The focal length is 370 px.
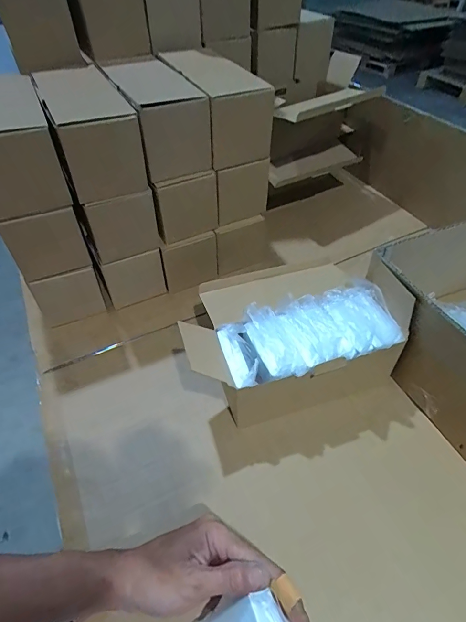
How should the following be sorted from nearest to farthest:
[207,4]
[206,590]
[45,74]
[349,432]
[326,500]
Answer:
[206,590]
[326,500]
[349,432]
[45,74]
[207,4]

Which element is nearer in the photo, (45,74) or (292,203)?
(45,74)

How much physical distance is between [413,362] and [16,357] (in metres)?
1.57

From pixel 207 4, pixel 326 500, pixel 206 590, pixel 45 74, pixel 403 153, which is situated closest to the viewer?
pixel 206 590

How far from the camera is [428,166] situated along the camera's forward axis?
709 millimetres

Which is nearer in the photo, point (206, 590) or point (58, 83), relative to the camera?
point (206, 590)

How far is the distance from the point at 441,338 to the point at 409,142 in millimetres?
510

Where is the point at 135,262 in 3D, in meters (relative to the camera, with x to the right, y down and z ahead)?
(-0.150, -0.075, 0.565)

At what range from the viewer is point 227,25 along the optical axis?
2.136 feet

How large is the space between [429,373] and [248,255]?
342mm

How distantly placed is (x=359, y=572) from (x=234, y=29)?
834mm

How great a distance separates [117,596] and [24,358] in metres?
1.49

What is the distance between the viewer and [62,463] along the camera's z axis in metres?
0.44

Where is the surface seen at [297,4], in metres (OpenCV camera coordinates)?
(0.123, -0.589, 0.705)

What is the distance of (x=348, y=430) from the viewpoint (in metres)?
0.46

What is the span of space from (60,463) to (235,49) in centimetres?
74.0

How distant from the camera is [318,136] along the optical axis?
0.76 m

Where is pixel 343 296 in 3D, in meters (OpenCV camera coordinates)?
(0.143, -0.019, 0.474)

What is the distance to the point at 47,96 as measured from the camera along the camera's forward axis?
0.61 meters

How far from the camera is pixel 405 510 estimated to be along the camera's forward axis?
389mm

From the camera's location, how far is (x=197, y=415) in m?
0.48

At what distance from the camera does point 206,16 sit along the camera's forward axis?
617 mm

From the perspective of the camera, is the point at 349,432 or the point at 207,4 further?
the point at 207,4
